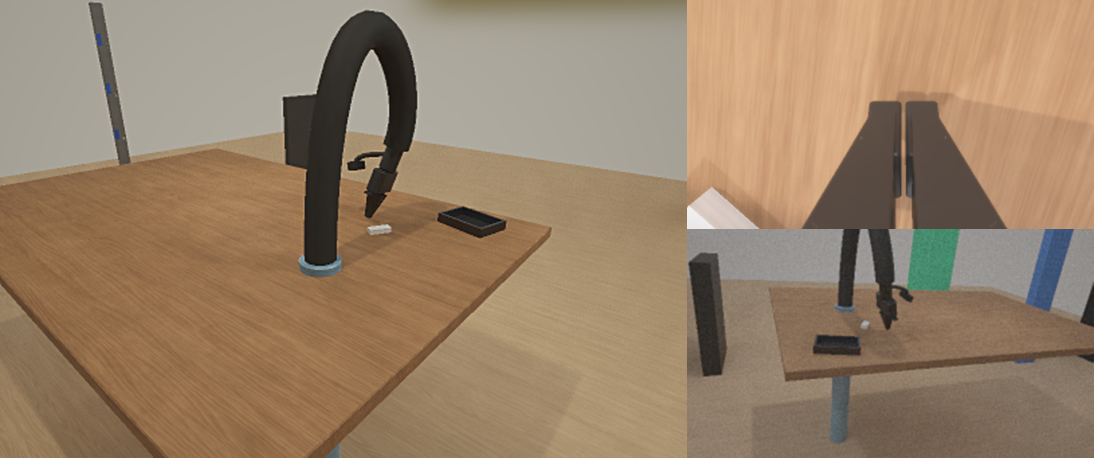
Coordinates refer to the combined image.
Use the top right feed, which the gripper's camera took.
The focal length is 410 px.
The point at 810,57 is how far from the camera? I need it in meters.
Its depth is about 0.136m.
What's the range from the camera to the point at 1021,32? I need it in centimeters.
I'd say 11.9cm.
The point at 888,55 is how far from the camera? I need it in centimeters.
Approximately 13.0cm.
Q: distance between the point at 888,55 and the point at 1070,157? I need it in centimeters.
Roughly 6.5cm.
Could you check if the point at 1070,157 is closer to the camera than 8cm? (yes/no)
No.
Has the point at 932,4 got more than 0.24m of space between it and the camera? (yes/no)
No.
